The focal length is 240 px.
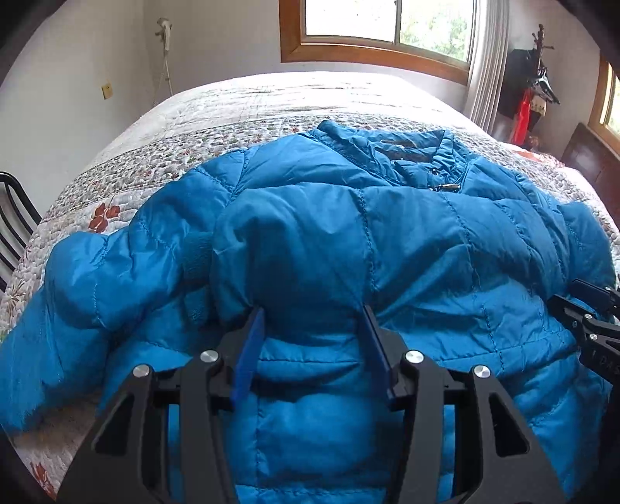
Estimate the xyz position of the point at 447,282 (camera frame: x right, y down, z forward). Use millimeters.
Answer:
(77, 15, 119)

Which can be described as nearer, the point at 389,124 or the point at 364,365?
the point at 364,365

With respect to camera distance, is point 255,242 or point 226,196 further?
point 226,196

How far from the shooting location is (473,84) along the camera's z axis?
1153mm

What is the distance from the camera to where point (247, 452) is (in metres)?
0.072

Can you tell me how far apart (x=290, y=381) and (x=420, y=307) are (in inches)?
2.99

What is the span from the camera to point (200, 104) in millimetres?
487

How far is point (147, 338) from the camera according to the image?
10.0 centimetres

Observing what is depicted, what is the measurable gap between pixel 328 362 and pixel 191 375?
0.200 ft

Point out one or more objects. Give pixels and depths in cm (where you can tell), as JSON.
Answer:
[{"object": "sleeve", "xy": [78, 291]}, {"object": "blue quilted puffer jacket", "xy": [388, 232], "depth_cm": 13.3}, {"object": "black metal chair", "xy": [12, 216]}]

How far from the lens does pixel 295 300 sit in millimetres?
115

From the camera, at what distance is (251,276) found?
4.57 inches

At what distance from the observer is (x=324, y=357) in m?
0.103

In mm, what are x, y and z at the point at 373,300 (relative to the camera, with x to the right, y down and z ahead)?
(32, 24, 120)

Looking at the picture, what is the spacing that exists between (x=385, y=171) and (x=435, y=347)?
152 millimetres

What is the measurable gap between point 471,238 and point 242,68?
1703 mm

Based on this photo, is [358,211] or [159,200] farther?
[159,200]

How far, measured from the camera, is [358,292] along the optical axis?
119 mm
